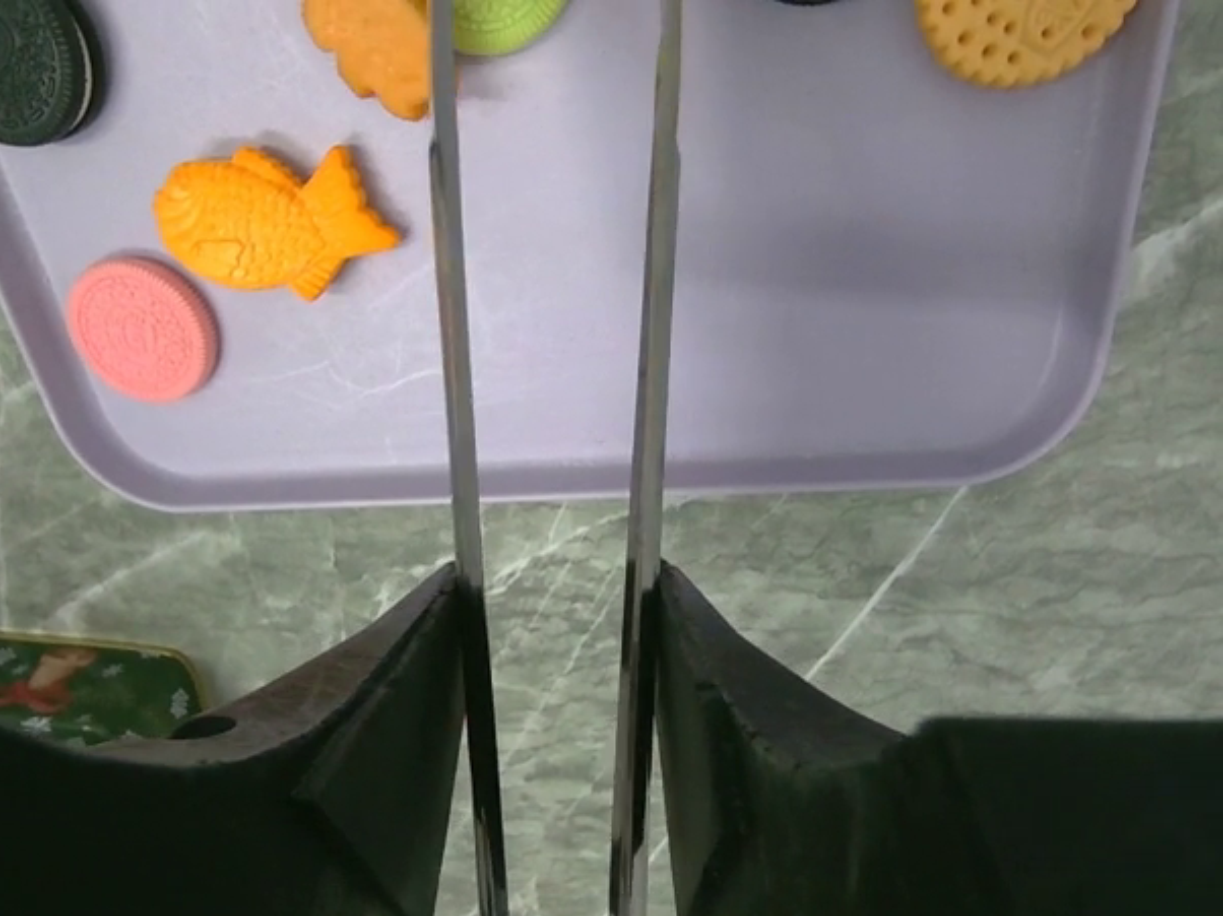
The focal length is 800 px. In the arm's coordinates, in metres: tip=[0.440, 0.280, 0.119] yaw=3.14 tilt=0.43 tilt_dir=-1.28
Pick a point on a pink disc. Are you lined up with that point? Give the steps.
Pink disc: at (141, 325)
Where the gripper would land: (617, 398)
Gap right in the image ≈ -0.143 m
Gap up in the image ≈ 0.020 m
Image right, in the arm's axes = (cos(yaw), sin(yaw)) = (cos(3.14), sin(3.14)) = (-1.000, 0.002)
Image up, in the arm's axes = (-sin(yaw), cos(yaw)) = (-0.002, -1.000)
Move = gap right · image right + gap up · image up = -0.143 · (-1.000, 0.002) + 0.020 · (-0.002, -1.000) = (0.143, -0.020) m
New position = tip + move = (0.440, 0.280) + (0.143, -0.020) = (0.583, 0.260) m
Length of the move = √(0.143² + (-0.020)²) = 0.144 m
Lined up (within 0.02 m)? 0.144 ≥ 0.02, so no
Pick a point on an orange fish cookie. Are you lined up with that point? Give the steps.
Orange fish cookie: at (240, 222)
Where the gripper would land: (617, 398)
Gap right in the image ≈ -0.098 m
Gap up in the image ≈ 0.052 m
Image right, in the arm's axes = (cos(yaw), sin(yaw)) = (cos(3.14), sin(3.14)) = (-1.000, 0.002)
Image up, in the arm's axes = (-sin(yaw), cos(yaw)) = (-0.002, -1.000)
Move = gap right · image right + gap up · image up = -0.098 · (-1.000, 0.002) + 0.052 · (-0.002, -1.000) = (0.098, -0.052) m
New position = tip + move = (0.440, 0.280) + (0.098, -0.052) = (0.538, 0.228) m
Length of the move = √(0.098² + (-0.052)²) = 0.111 m
Lined up (within 0.02 m)? 0.111 ≥ 0.02, so no
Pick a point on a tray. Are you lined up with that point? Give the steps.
Tray: at (905, 234)
Where the gripper would land: (617, 398)
Gap right in the image ≈ 0.074 m
Gap up in the image ≈ 0.049 m
Image right, in the arm's axes = (cos(yaw), sin(yaw)) = (cos(3.14), sin(3.14)) = (-1.000, 0.002)
Image up, in the arm's axes = (-sin(yaw), cos(yaw)) = (-0.002, -1.000)
Move = gap right · image right + gap up · image up = 0.074 · (-1.000, 0.002) + 0.049 · (-0.002, -1.000) = (-0.074, -0.049) m
New position = tip + move = (0.440, 0.280) + (-0.074, -0.049) = (0.366, 0.231) m
Length of the move = √((-0.074)² + (-0.049)²) = 0.089 m
Lined up (within 0.02 m)? 0.089 ≥ 0.02, so no
